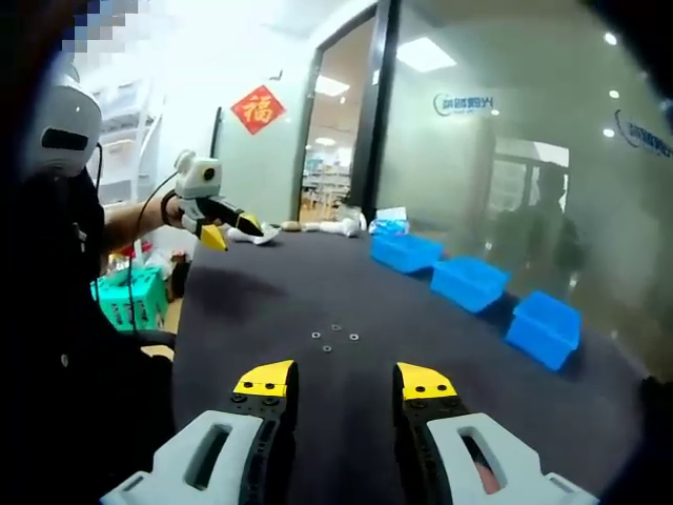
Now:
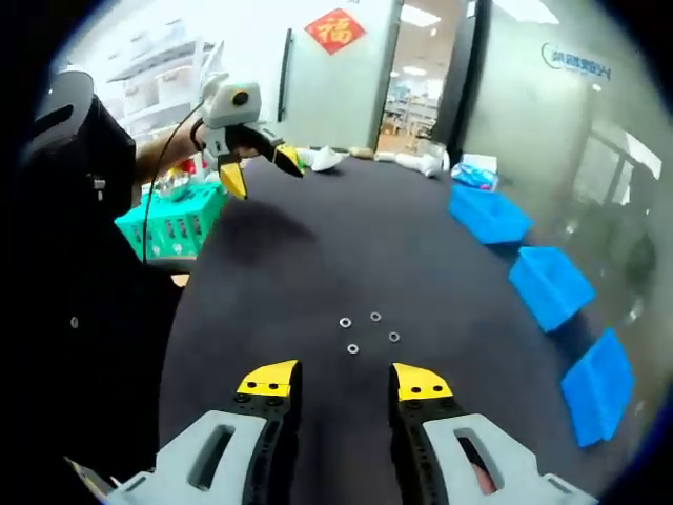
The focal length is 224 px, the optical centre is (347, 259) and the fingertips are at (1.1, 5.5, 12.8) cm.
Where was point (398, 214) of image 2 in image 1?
[332, 266]
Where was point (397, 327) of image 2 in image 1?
[355, 330]
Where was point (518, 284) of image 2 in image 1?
[440, 288]
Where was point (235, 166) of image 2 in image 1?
[213, 227]
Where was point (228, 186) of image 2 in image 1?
[209, 243]
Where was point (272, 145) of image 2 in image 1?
[236, 213]
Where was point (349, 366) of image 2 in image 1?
[329, 359]
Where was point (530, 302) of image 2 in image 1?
[454, 297]
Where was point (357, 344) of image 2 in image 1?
[329, 345]
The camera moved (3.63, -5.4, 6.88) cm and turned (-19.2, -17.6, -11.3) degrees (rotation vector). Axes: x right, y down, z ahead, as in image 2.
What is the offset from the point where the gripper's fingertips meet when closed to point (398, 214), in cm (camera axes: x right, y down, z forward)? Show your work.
Match in image 1: (332, 266)
Lens distortion: too large to triangulate
Depth by eye ≈ 35.2 cm
Right of the camera ≈ 8.3 cm
Down from the camera ≈ -7.4 cm
From the fingertips = (right, down, depth) - fingertips = (8.3, -7.4, 35.2) - (1.1, 5.5, 12.8) = (7.2, -12.9, 22.4) cm
If I closed now, would that point be between the fingertips? no
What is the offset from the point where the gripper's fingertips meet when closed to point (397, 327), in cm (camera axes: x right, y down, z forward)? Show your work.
Match in image 1: (355, 330)
Lens distortion: small
Corrected for the turn = (355, 330) rotated by (19.2, 17.6, 11.3) degrees = (418, 261)
Disparity in y = 261 - 327 = -66 px
Pixels from centre = 261 - 259 = 2 px
Depth = (focal length × move down - pixels from centre × move ahead) / disparity = (224 × (-5.4) - 2 × 6.88) / (-66) = (-1209.6 - 13.76) / (-66) = -1223.36 / (-66) = 18.5 cm
Right of the camera ≈ 4.4 cm
Down from the camera ≈ 5.9 cm
From the fingertips = (right, down, depth) - fingertips = (4.4, 5.9, 18.5) - (1.1, 5.5, 12.8) = (3.3, 0.4, 5.7) cm
If I closed now, would that point be between the fingertips? no
